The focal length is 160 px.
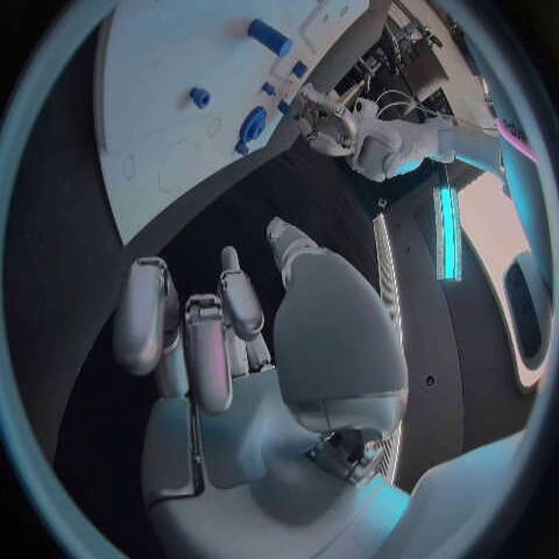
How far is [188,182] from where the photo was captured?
0.194m

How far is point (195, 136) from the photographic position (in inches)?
5.54

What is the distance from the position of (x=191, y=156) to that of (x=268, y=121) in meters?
0.209

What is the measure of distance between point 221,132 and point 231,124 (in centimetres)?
1.8

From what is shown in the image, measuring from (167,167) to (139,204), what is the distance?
4.6 cm

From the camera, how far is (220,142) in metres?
0.196

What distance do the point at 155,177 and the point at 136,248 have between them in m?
0.100

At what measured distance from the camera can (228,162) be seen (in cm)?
26.9

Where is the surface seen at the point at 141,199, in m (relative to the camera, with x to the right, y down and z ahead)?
(-0.146, -0.070, 0.127)

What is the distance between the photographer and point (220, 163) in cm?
24.5

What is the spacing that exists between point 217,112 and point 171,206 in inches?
5.29

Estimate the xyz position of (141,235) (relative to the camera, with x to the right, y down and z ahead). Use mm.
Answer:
(-188, -49, 170)

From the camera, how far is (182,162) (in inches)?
6.00

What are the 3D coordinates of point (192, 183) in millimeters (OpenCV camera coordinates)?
(-129, -120, 209)

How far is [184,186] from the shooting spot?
7.63 inches

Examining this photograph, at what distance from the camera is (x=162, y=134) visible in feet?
0.320

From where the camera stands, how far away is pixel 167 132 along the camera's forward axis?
101 millimetres
